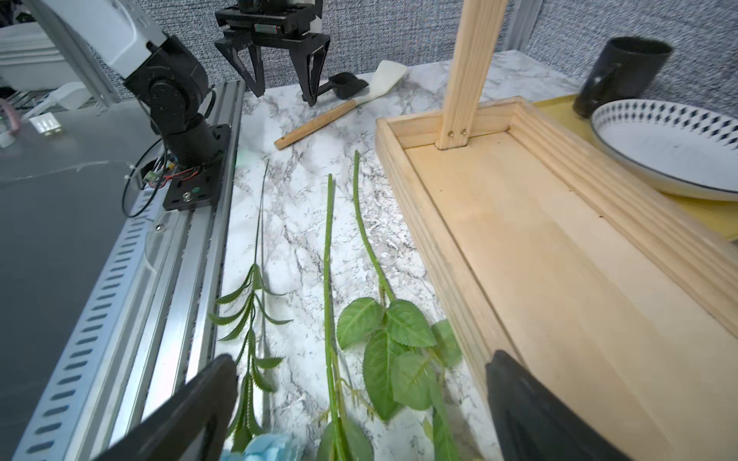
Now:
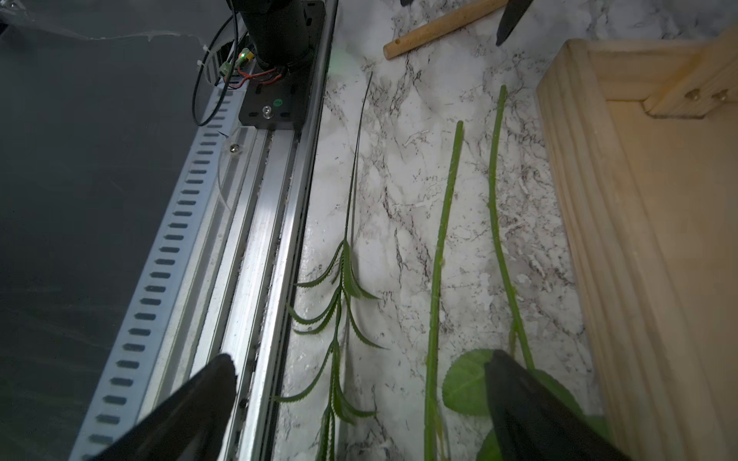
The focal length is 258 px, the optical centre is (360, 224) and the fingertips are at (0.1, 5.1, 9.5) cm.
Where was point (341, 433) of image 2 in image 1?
[264, 403]
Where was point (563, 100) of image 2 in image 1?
[383, 149]
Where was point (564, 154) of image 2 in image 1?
[392, 177]
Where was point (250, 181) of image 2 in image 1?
[174, 248]
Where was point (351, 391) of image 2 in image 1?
[270, 369]
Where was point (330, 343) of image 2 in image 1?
[246, 335]
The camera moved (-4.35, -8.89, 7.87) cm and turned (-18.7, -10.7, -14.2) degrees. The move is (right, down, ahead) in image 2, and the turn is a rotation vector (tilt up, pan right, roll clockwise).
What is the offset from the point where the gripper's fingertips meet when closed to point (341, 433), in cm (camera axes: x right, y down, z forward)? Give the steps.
Same point in image 1: (264, 403)
Lens distortion: small
Without the rotation = (264, 403) rotated by (18.7, 10.7, 14.2) degrees = (301, 276)
Disparity in y = 276 - 433 = -157 px
Pixels from centre = 276 - 224 = 52 px
Depth = (focal length * move down - pixels from centre * move ahead) / disparity = (258 * (-8.89) - 52 * 7.87) / (-157) = (-2293.62 - 409.24) / (-157) = -2702.86 / (-157) = 17.2 cm
Right of the camera ≈ -1.2 cm
Down from the camera ≈ 13.0 cm
From the fingertips = (right, down, depth) - fingertips = (-1.2, 13.0, 17.2) - (0.1, 5.1, 9.5) = (-1.3, 7.9, 7.7) cm
Is that point where the fingertips would close? no
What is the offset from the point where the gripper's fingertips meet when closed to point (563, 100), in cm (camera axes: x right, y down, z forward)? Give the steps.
Same point in image 1: (383, 149)
Lens distortion: small
Without the rotation = (383, 149) rotated by (18.7, 10.7, 14.2) degrees = (475, 55)
Disparity in x = 475 - 563 = -88 px
Pixels from centre = 475 - 360 = 115 px
Depth = (focal length * move right - pixels from centre * move ahead) / disparity = (258 * (-4.35) - 115 * 7.87) / (-88) = (-1122.3 - 905.05) / (-88) = -2027.35 / (-88) = 23.0 cm
Right of the camera ≈ 18.2 cm
Down from the camera ≈ -10.3 cm
From the fingertips = (right, down, depth) - fingertips = (18.2, -10.3, 23.0) - (0.1, 5.1, 9.5) = (18.1, -15.4, 13.5) cm
Is that point where the fingertips would close? no
